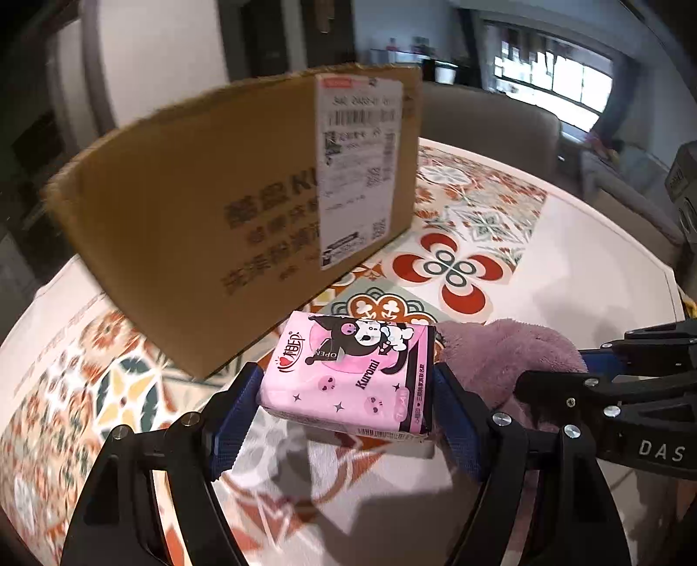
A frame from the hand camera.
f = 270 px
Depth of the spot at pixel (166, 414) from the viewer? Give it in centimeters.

It's about 13.8 cm away.

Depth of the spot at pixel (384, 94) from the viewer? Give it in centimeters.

It's about 13.0 cm away.

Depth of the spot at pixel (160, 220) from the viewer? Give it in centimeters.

It's about 8.6 cm away.

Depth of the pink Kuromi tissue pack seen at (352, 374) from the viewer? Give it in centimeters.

It's about 10.5 cm away.

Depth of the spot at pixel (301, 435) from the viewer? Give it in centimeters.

It's about 13.1 cm away.

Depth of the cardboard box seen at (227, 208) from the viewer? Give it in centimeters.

It's about 10.7 cm away.

